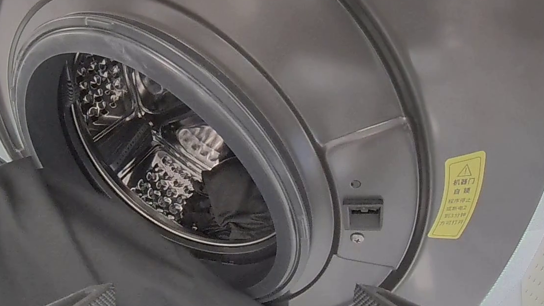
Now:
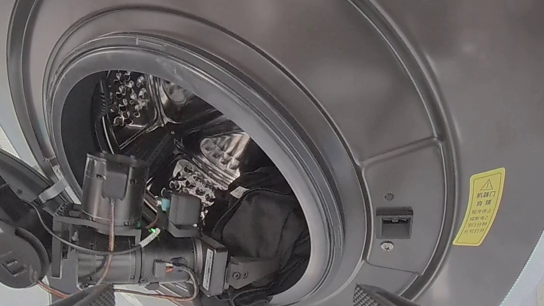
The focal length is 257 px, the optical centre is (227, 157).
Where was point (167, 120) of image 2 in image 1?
[144, 111]
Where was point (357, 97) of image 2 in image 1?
[317, 75]
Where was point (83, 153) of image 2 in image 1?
[51, 143]
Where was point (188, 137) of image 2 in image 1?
[166, 128]
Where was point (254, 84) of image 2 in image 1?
[208, 63]
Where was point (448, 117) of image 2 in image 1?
[418, 96]
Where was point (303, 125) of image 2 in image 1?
[261, 108]
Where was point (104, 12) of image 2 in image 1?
out of view
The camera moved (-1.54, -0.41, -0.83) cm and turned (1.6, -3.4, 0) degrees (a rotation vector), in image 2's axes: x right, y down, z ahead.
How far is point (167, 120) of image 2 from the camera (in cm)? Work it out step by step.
In image 1: (144, 111)
Lens distortion: small
Without the rotation = (144, 111) rotated by (-1.6, 3.4, 0) degrees = (161, 119)
Disparity in x = 161 − 167 = -6 px, too small to triangulate
Depth ≈ 57.9 cm
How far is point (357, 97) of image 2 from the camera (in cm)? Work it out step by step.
In image 1: (317, 75)
Lens distortion: too large to triangulate
Depth ≈ 10.6 cm
